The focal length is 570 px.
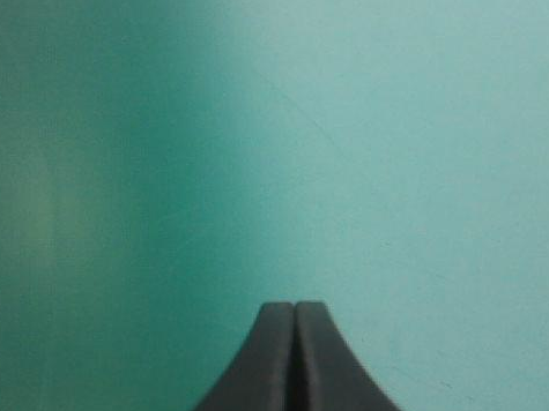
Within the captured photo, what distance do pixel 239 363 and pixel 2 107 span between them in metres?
0.488

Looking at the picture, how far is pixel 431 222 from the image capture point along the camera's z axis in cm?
43.6

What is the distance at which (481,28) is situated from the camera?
0.517 meters

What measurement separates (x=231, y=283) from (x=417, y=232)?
0.146m

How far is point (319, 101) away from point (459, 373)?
0.806ft

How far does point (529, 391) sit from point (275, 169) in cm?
24.3

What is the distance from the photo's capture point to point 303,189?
45.5 centimetres

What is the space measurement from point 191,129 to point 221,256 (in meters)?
0.120

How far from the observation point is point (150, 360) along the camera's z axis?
0.403 metres

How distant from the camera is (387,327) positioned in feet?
1.321

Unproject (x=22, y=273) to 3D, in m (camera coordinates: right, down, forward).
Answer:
(-0.188, 0.050, 0.438)

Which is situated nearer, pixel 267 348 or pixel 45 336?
pixel 267 348

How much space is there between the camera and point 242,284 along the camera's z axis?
1.388 ft

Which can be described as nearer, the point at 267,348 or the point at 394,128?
the point at 267,348

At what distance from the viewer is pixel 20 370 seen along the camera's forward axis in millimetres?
406

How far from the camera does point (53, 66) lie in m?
0.525

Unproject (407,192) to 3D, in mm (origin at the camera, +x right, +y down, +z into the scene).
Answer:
(105, -11, 448)

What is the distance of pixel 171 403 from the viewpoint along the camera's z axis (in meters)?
0.389

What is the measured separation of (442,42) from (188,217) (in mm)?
277

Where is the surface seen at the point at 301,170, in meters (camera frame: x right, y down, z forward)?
(0.022, -0.029, 0.463)

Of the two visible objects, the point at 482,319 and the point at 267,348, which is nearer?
the point at 267,348
